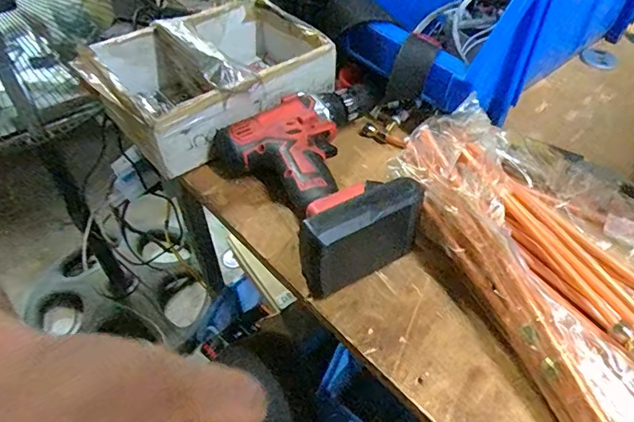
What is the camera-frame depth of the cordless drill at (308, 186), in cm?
44.4
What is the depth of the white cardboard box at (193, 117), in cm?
51.2
